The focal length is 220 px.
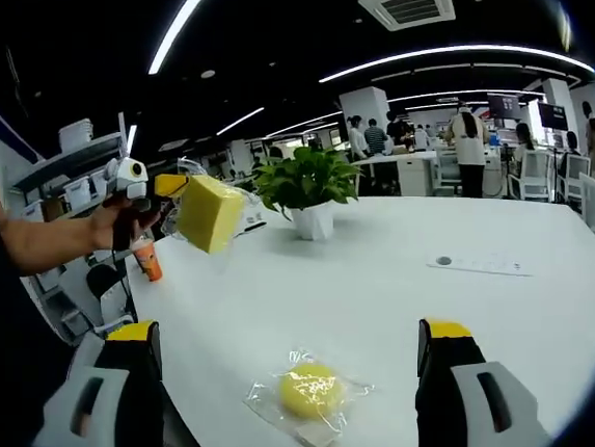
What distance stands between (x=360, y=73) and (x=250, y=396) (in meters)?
5.478

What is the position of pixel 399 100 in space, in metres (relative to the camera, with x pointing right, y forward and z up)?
(3.043, 5.239, 3.650)

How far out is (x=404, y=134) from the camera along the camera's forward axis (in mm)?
3576

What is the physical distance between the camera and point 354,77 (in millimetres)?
4199

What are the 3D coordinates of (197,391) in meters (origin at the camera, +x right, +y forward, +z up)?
(-0.166, 0.260, -0.284)

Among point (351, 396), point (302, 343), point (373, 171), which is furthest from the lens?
point (373, 171)

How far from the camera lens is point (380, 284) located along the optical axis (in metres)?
0.453

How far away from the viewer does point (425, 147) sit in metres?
4.233

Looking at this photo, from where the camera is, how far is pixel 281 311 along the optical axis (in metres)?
0.448

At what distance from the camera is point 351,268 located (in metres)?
0.547

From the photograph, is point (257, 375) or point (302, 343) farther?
point (302, 343)

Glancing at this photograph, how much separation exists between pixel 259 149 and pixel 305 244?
5.360m

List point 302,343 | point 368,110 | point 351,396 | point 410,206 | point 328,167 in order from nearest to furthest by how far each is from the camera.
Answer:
point 351,396 → point 302,343 → point 328,167 → point 410,206 → point 368,110

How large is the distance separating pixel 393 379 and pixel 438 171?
3153 mm

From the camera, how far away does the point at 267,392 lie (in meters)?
0.257

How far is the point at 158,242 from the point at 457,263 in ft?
5.462

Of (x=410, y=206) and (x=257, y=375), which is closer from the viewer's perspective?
(x=257, y=375)

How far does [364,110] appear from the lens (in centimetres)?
494.7

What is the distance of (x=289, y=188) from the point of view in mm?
709

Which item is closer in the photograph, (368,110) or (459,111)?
(459,111)

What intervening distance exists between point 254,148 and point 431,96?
536.1cm

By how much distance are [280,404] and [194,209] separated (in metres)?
0.300

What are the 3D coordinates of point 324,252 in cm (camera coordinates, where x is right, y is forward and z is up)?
(8.4, 67.2, -8.8)
